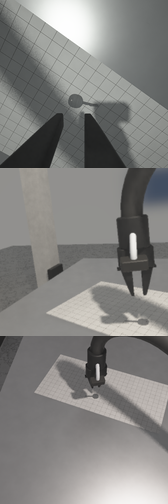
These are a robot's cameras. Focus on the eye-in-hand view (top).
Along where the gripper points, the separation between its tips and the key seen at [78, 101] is 7.8 centimetres.
